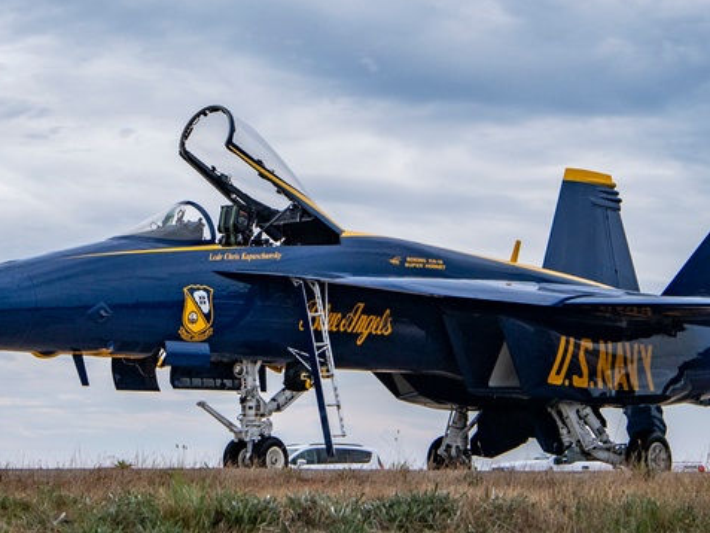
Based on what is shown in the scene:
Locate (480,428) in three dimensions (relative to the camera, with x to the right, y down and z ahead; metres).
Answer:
(1.87, 2.41, 20.57)

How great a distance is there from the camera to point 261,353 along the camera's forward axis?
17.1 m

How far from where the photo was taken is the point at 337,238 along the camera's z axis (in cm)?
1815

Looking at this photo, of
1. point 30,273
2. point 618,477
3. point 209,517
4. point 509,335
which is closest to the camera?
point 209,517

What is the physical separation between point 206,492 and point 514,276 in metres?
11.7

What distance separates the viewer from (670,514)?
9035 mm

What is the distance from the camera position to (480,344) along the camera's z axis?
1901 centimetres

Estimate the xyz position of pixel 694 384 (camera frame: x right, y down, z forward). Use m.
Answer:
(5.32, 1.85, 21.46)

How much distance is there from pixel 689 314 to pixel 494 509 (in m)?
10.7

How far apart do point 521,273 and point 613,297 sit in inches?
63.1

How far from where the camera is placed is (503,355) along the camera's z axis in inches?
758

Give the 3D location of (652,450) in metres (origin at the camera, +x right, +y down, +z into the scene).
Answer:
(4.50, 2.77, 20.76)

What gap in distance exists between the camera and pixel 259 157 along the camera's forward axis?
1743 cm

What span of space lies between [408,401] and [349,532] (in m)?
12.0

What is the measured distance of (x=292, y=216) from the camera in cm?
1781

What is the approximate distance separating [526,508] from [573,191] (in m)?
17.1

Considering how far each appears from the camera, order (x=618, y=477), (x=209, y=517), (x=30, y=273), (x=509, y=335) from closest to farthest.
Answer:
(x=209, y=517), (x=618, y=477), (x=30, y=273), (x=509, y=335)

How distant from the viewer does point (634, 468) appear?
16.3 m

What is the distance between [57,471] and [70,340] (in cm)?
262

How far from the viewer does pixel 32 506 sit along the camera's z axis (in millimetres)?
9273

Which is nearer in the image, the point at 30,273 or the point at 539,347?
the point at 30,273

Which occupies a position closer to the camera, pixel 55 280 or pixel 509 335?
pixel 55 280
